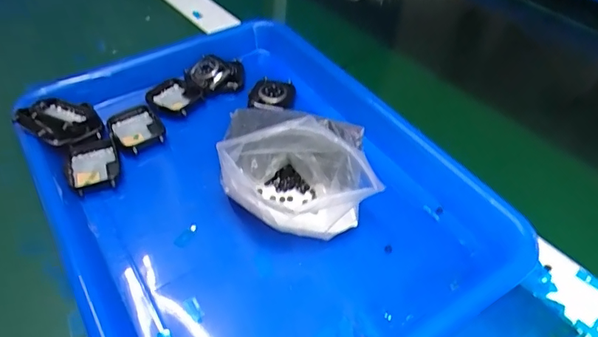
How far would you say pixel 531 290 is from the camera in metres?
0.284

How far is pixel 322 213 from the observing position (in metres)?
0.286

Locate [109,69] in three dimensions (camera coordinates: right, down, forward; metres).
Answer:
(-0.163, -0.085, 0.396)

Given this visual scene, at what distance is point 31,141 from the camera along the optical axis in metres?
0.343

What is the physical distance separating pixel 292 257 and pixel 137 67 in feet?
0.772

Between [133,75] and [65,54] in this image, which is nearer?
[133,75]

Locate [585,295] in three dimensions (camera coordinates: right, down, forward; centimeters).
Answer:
(17.6, 7.8, 28.3)

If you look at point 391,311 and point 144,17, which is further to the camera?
point 144,17

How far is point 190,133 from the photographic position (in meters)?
0.371

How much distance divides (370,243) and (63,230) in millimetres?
209

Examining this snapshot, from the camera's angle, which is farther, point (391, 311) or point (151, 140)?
point (151, 140)

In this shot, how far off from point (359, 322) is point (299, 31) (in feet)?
3.388

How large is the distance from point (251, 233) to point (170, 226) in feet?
0.192

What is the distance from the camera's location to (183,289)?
0.946ft

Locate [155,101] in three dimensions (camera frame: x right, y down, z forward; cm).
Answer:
(-12.4, -5.8, 39.7)

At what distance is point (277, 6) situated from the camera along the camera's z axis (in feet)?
3.543

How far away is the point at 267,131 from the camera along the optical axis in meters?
0.273

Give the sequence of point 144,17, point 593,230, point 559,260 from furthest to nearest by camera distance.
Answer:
1. point 593,230
2. point 144,17
3. point 559,260

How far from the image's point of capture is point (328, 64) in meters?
0.579

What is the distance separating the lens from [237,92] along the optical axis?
1.331 ft

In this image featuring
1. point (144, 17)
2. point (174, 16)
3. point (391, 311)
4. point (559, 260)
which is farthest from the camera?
point (174, 16)

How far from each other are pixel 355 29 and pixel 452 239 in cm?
128.4

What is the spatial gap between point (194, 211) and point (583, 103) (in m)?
0.983
